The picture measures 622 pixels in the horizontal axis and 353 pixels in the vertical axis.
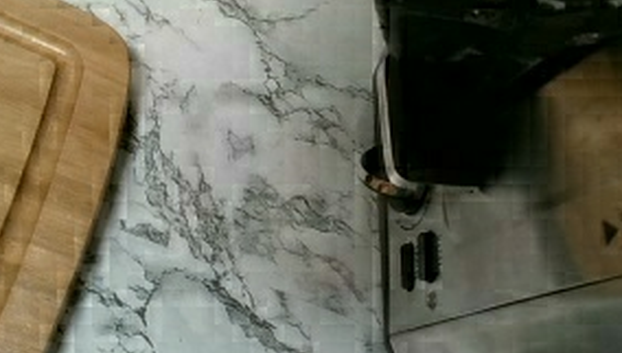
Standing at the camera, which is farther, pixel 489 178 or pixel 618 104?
pixel 489 178

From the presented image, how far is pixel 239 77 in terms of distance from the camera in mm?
284

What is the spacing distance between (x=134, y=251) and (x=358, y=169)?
3.80 inches

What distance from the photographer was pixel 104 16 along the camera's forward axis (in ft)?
0.907

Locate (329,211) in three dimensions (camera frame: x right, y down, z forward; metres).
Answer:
(0.008, 0.014, 0.276)

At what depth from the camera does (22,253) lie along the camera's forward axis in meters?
0.222

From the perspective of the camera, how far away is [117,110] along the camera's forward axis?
0.245 meters

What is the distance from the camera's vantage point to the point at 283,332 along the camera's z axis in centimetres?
25.5

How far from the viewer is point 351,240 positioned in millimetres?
275

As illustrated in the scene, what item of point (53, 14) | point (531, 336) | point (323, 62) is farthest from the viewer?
point (323, 62)

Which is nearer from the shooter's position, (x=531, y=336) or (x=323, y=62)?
(x=531, y=336)

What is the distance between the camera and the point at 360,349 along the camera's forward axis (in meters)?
0.261

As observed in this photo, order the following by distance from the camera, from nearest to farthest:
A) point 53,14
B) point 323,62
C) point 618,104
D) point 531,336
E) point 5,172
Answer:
1. point 618,104
2. point 531,336
3. point 5,172
4. point 53,14
5. point 323,62

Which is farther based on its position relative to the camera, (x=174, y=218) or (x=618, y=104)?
(x=174, y=218)

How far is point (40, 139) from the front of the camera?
0.774ft

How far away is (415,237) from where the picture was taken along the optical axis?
224 millimetres

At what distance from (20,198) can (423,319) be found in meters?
0.138

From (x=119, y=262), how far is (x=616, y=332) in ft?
0.559

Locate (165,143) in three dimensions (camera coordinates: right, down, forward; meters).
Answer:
(-0.057, -0.013, 0.266)

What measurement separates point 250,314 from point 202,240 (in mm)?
34

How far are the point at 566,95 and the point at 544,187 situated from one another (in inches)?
0.88

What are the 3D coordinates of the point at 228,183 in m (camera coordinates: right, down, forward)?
(-0.032, 0.003, 0.268)

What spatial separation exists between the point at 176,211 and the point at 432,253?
10.2 centimetres
